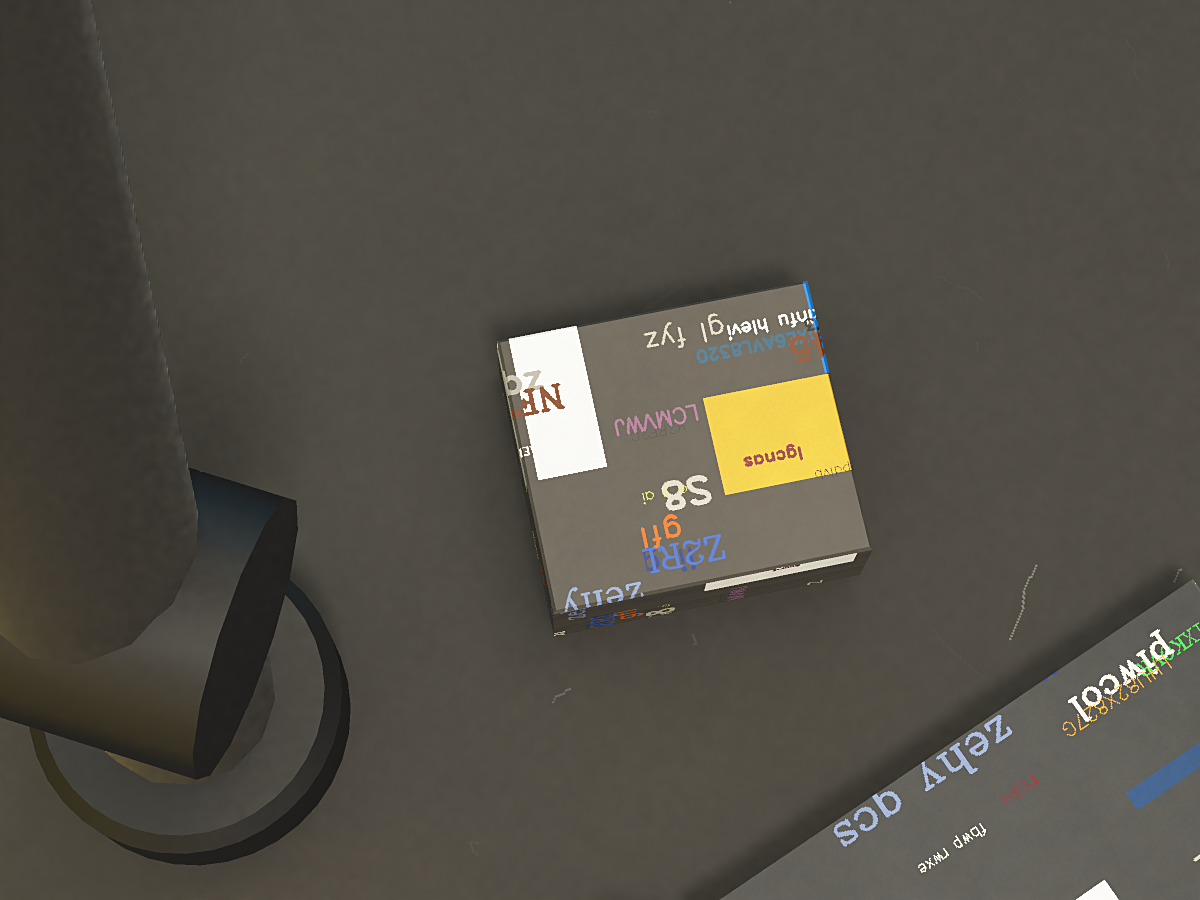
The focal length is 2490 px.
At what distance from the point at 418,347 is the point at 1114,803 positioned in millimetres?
220

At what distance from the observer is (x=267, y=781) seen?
612 millimetres

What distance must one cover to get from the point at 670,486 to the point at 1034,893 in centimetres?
13.7

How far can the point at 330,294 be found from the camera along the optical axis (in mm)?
683

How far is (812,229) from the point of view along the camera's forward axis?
0.690 m

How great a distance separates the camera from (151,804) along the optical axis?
610mm

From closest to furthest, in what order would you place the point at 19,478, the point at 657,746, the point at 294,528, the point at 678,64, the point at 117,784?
the point at 19,478 < the point at 294,528 < the point at 117,784 < the point at 657,746 < the point at 678,64

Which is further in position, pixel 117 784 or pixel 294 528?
pixel 117 784

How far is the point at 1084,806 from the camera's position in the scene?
62.8cm

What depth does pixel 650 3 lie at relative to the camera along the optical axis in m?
0.708

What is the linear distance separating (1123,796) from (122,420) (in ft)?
1.068

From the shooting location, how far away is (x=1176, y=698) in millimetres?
636

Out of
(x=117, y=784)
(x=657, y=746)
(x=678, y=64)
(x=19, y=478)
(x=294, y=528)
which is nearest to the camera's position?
(x=19, y=478)

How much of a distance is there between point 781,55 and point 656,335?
0.105 m

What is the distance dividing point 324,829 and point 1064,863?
189 mm

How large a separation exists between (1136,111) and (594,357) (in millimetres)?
177

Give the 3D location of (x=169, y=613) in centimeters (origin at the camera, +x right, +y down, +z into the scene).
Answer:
(-8.1, 3.1, 47.1)

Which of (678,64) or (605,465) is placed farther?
(678,64)

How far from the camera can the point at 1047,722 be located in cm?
63.4

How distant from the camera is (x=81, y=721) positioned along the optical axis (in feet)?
1.582

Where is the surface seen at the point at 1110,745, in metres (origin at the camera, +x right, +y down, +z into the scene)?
(0.130, 0.075, 0.632)

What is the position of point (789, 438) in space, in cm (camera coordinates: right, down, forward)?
(4.9, -0.3, 64.2)

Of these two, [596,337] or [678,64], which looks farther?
[678,64]
